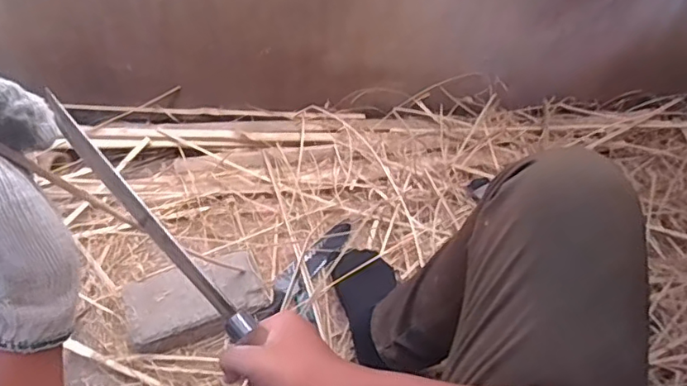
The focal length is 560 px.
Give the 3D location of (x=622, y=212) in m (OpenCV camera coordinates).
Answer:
(0.237, 0.016, 0.493)

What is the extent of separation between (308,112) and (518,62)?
0.391 metres

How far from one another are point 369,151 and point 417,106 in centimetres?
14.4

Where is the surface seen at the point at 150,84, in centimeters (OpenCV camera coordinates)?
(-35.7, -20.0, 101.7)

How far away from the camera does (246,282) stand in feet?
2.819

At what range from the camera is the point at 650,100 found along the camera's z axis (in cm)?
108.6

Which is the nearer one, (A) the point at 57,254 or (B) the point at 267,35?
(A) the point at 57,254

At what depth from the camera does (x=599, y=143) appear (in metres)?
1.043

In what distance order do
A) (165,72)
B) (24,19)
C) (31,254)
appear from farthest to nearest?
1. (165,72)
2. (24,19)
3. (31,254)

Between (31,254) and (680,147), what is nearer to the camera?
(31,254)

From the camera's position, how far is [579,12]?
970mm

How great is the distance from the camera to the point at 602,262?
485 millimetres

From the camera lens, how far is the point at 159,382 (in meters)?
0.800

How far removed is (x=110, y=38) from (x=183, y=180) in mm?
271

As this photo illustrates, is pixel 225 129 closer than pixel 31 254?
No

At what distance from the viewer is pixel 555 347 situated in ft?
1.487

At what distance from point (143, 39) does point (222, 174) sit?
0.268m

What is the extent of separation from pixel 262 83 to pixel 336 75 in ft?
0.456

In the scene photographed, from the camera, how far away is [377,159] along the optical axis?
100.9 centimetres

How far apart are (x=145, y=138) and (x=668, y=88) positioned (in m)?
1.036

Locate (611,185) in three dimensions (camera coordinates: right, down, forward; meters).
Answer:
(0.226, -0.006, 0.492)

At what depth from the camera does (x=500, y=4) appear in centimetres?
93.3

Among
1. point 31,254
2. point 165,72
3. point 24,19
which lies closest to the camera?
point 31,254
